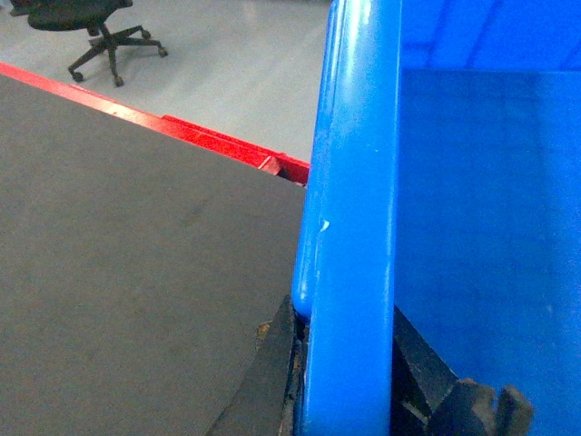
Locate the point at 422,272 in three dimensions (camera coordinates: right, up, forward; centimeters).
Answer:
(7.9, -2.9, 23.5)

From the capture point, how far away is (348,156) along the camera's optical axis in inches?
2.98

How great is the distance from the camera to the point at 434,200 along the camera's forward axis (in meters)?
0.239

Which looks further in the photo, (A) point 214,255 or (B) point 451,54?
(A) point 214,255

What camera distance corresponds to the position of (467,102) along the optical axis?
0.829ft

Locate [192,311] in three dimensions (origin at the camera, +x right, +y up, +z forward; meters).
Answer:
(-0.106, -0.084, 0.364)

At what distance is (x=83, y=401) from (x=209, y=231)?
20.0 cm

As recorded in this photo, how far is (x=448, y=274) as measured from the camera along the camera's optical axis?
228mm

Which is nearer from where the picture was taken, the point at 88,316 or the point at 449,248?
the point at 449,248

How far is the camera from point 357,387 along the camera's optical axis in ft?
0.204

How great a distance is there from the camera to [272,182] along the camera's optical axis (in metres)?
0.440

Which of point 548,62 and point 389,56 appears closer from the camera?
point 389,56

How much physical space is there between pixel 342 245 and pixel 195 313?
1.059 feet

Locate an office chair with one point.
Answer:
[90, 26]

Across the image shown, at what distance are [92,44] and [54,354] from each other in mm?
2820

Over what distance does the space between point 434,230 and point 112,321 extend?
317 millimetres

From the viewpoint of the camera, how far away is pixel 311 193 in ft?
0.250

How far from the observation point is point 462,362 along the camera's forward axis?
209 mm
